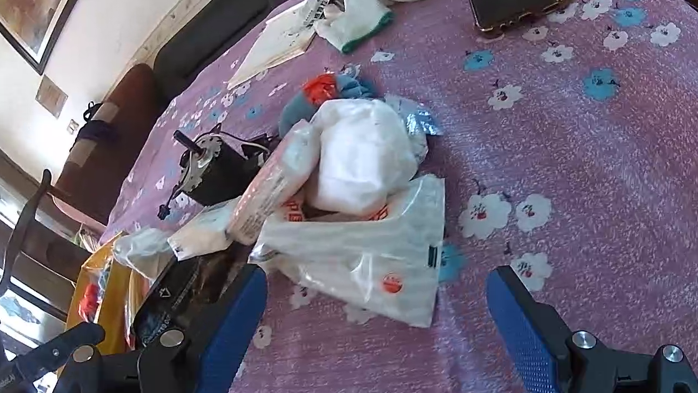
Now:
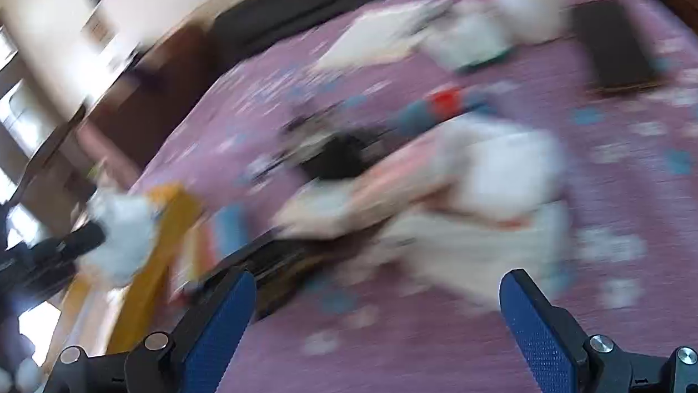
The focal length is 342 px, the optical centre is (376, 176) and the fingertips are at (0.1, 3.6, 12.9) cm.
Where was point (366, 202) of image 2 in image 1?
[240, 218]
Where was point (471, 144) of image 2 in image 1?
[322, 132]
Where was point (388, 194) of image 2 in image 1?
[255, 206]
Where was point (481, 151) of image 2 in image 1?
[328, 137]
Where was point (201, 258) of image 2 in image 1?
[140, 296]
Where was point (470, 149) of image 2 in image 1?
[321, 138]
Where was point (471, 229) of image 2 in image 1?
[336, 226]
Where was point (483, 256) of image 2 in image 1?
[355, 254]
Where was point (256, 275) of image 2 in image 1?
[172, 306]
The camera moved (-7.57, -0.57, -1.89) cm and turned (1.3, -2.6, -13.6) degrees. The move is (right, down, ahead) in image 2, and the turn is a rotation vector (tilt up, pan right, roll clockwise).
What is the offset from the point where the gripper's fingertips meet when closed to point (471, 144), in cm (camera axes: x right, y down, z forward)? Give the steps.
Same point in image 1: (322, 132)
Lens distortion: small
With the camera's turn undone = (322, 132) rotated by (-1.3, 2.6, 13.6) degrees = (349, 130)
Shift in x = 349 - 471 = -122 px
Pixels from centre = 349 - 376 = -27 px
Depth = (focal length × move right - pixels from centre × move ahead) / shift = (342 × (-7.57) - (-27) × (-1.89)) / (-122) = (-2588.94 - 51.03) / (-122) = -2639.97 / (-122) = 21.6 cm
Right of the camera ≈ 6.2 cm
Down from the camera ≈ -2.1 cm
Offset = (right, down, depth) - fingertips = (6.2, -2.1, 21.6) - (0.1, 3.6, 12.9) = (6.1, -5.7, 8.7) cm
Between the fingers? no
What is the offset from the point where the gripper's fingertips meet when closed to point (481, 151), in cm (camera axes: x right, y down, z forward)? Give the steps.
Same point in image 1: (328, 137)
Lens distortion: small
With the camera's turn undone = (328, 137) rotated by (-1.3, 2.6, 13.6) degrees = (353, 137)
Shift in x = 353 - 481 = -128 px
Pixels from centre = 353 - 376 = -23 px
Depth = (focal length × move right - pixels from centre × move ahead) / shift = (342 × (-7.57) - (-23) × (-1.89)) / (-128) = (-2588.94 - 43.47) / (-128) = -2632.41 / (-128) = 20.6 cm
Right of the camera ≈ 6.5 cm
Down from the camera ≈ -1.6 cm
Offset = (right, down, depth) - fingertips = (6.5, -1.6, 20.6) - (0.1, 3.6, 12.9) = (6.4, -5.2, 7.7) cm
Between the fingers? no
